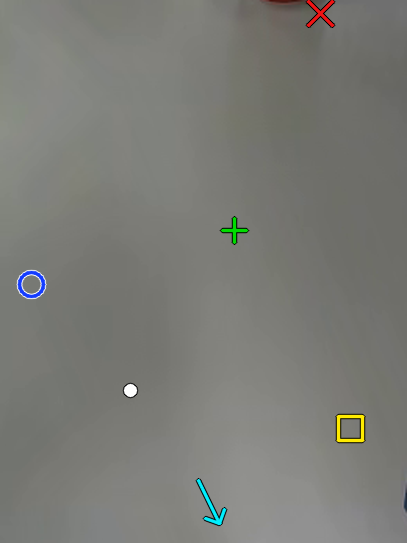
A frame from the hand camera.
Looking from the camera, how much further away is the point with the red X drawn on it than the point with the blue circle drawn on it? approx. 75 mm
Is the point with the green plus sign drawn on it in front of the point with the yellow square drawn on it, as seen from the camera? nope
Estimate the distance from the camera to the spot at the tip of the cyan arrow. approx. 322 mm
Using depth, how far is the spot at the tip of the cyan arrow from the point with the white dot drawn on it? approx. 89 mm
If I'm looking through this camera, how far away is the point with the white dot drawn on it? approx. 355 mm
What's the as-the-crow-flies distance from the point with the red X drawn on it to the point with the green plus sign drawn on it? approx. 188 mm
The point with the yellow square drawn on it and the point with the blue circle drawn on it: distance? approx. 211 mm
